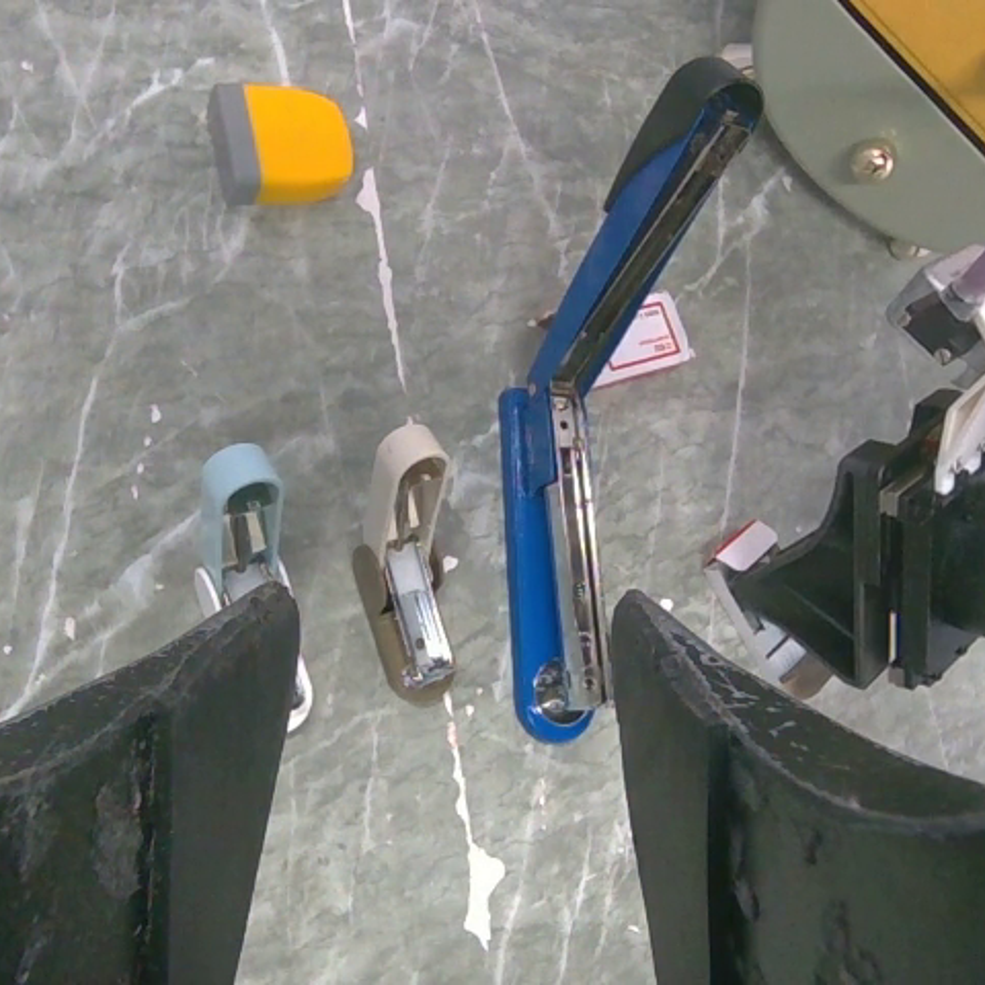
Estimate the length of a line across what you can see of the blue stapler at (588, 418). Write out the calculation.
Physical size ≈ 24.7 cm
Opposite edges: (515, 702), (678, 70)
Apparent size = √((678 - 515)² + (702 - 70)²) = 653 px
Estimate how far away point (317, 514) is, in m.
0.349
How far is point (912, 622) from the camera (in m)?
0.323
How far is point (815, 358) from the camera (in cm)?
49.5
